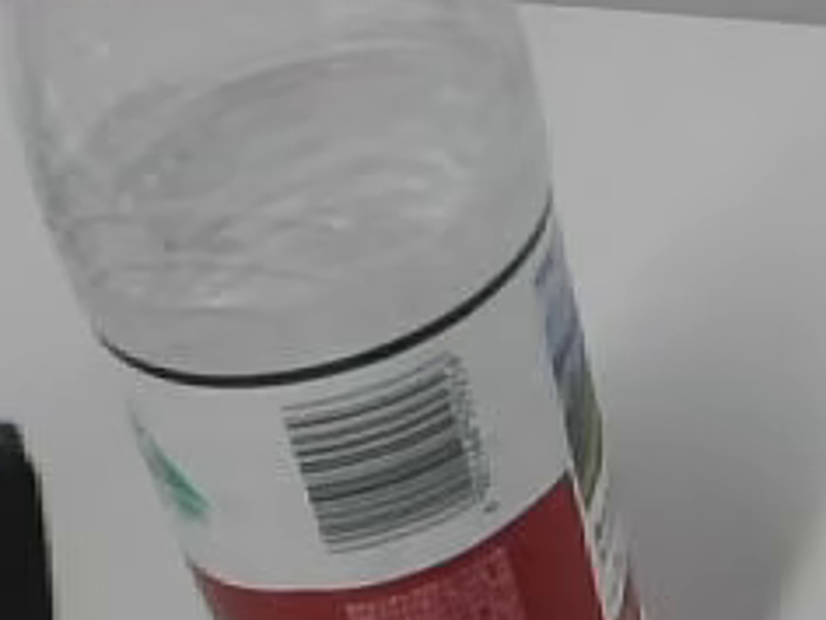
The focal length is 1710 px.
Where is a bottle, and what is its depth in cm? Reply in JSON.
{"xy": [281, 110], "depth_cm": 19.3}
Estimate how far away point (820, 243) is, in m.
0.409
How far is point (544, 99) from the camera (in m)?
0.485
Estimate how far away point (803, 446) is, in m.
0.354
